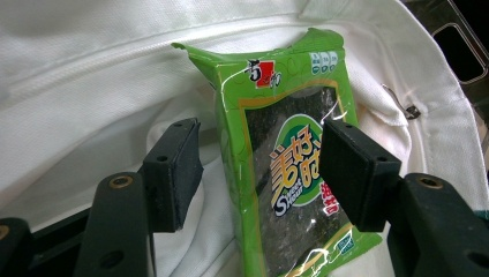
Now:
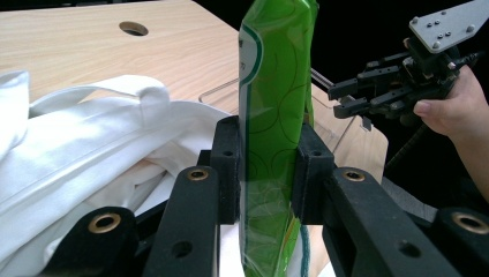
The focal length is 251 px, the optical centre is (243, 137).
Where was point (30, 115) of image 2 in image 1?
out of view
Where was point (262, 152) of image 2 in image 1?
moved
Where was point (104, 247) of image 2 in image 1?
on the gripper
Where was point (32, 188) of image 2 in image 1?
[164, 39]
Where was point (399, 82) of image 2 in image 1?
out of view
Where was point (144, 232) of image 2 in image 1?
on the gripper
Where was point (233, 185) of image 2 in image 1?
on the gripper
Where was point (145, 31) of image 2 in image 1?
out of view
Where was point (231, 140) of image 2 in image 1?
on the gripper
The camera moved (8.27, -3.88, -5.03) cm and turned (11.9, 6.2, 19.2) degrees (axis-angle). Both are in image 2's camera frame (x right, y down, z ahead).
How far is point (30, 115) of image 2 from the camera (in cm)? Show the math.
In image 1: out of view, so can't triangulate
Depth: about 18.4 cm
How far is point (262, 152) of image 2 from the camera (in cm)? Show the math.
In image 1: it moved, so can't triangulate
Depth: about 9.0 cm
